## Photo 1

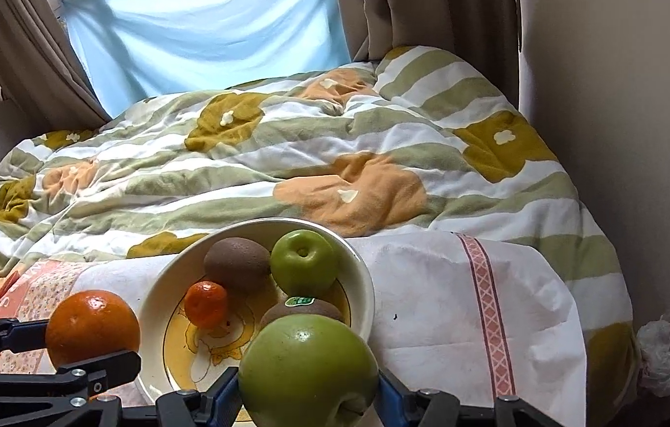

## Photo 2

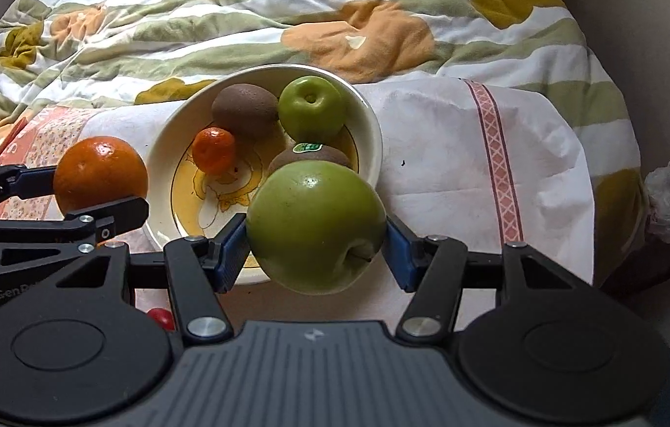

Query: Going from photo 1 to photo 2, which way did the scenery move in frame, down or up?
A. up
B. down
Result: A.
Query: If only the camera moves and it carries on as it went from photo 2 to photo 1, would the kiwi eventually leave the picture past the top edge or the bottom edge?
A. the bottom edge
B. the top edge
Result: A.
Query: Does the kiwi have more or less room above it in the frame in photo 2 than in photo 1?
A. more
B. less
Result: B.
